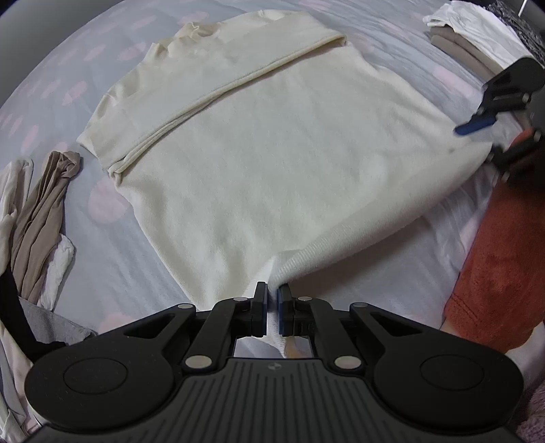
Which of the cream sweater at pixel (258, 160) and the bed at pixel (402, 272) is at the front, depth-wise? the bed
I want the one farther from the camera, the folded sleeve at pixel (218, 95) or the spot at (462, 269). the folded sleeve at pixel (218, 95)
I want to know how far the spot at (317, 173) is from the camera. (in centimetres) 24 centimetres
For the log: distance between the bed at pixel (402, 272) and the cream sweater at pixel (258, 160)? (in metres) 0.17 metres
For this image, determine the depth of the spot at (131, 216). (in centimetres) 24 centimetres
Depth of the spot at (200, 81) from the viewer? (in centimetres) 30 centimetres
